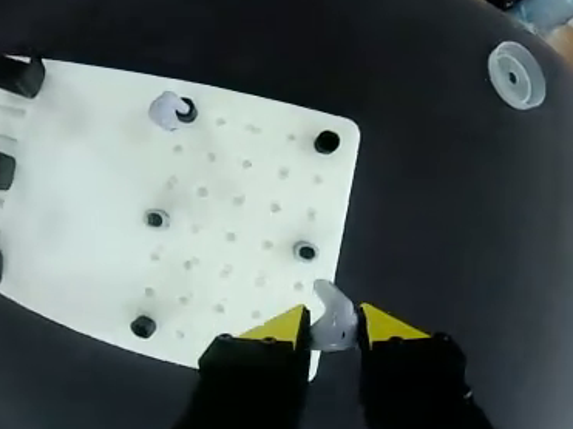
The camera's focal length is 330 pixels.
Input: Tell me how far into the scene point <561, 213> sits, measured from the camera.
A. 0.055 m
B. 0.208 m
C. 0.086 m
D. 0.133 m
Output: B
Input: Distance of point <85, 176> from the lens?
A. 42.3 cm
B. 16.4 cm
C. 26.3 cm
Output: B
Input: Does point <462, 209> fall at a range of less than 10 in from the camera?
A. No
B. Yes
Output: B
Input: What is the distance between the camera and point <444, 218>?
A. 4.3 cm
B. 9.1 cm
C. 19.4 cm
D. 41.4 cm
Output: C
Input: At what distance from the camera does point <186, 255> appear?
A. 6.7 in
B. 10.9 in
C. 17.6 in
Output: A
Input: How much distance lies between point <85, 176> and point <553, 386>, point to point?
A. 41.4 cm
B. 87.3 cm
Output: A
